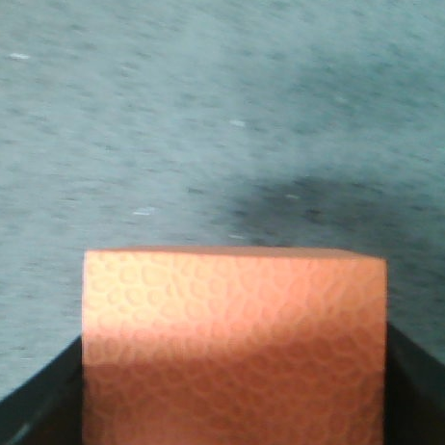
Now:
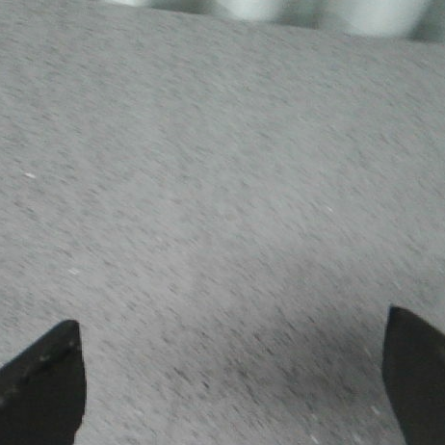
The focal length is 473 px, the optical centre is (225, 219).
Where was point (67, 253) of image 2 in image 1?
[124, 178]
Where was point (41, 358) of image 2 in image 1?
on the gripper
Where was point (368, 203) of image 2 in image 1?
out of view
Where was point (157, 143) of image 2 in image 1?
out of view
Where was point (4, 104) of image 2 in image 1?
out of view
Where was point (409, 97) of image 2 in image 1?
out of view
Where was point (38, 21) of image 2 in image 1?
out of view
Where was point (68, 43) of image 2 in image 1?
out of view
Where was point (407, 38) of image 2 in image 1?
out of view
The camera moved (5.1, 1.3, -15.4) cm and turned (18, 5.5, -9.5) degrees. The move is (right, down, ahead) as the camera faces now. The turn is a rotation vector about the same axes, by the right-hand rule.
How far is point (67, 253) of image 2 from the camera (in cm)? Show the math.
Same point in image 1: (124, 178)
Lens distortion: small
Without the rotation = (124, 178) rotated by (-18, -5.5, 9.5) degrees = (69, 308)
Shift in y = 308 - 253 = 55 px
Pixels from centre = 308 - 219 = 89 px
Depth = (focal length * move down - pixels from centre * move ahead) / shift = (473 * 1.3 - 89 * (-15.4)) / 55 = (614.9 - (-1370.6)) / 55 = 1985.5 / 55 = 36.1 cm
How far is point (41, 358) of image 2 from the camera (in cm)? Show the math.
Same point in image 1: it moves with the camera, so can't triangulate
Depth by eye ~ 9.2 cm
